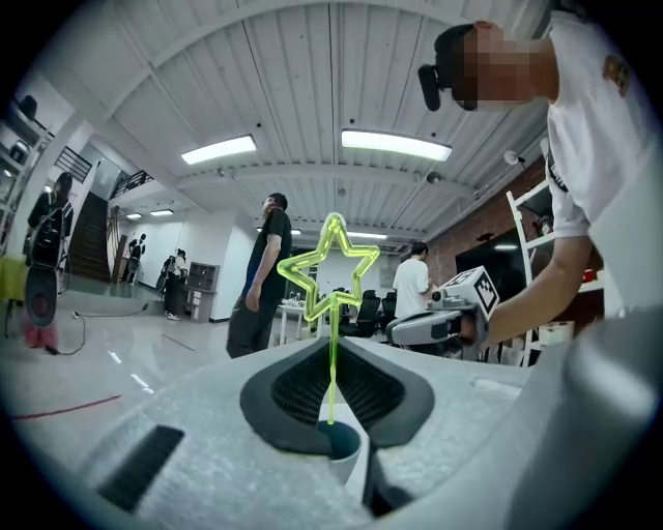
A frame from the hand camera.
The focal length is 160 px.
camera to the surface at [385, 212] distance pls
About 3.50 m
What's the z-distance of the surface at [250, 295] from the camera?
About 0.81 m
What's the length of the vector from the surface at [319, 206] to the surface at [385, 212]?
About 1.57 m
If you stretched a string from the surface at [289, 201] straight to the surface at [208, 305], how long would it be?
About 3.04 m
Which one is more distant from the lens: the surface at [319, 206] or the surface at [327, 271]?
The surface at [327, 271]
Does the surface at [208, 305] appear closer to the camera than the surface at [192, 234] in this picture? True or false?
True
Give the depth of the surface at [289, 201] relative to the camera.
About 3.40 m
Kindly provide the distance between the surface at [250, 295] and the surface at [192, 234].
About 4.35 m
